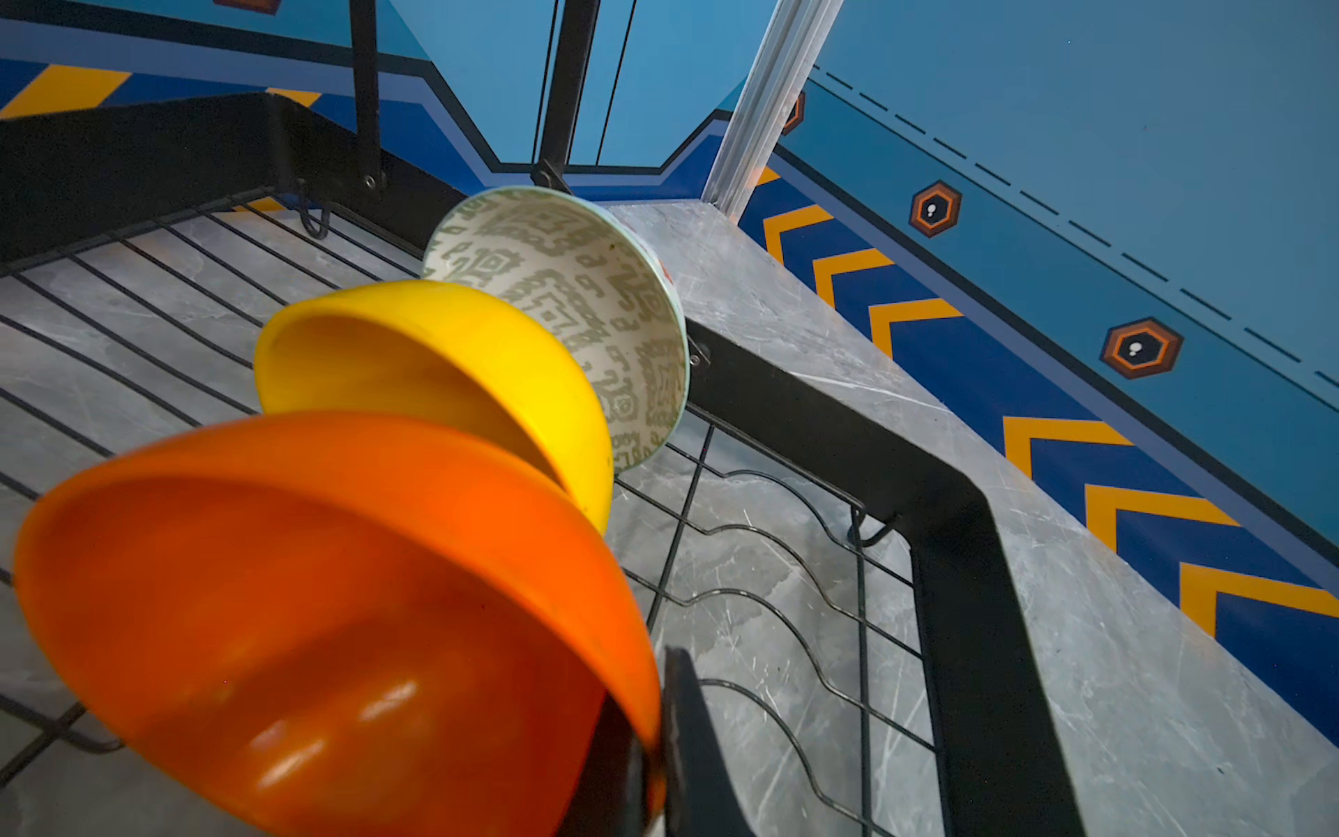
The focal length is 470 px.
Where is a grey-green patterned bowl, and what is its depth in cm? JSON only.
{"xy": [532, 245], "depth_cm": 21.2}
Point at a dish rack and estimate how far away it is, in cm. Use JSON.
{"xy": [188, 213], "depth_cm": 23.2}
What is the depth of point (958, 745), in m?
0.180
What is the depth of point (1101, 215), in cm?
37.8
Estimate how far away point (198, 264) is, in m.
0.234
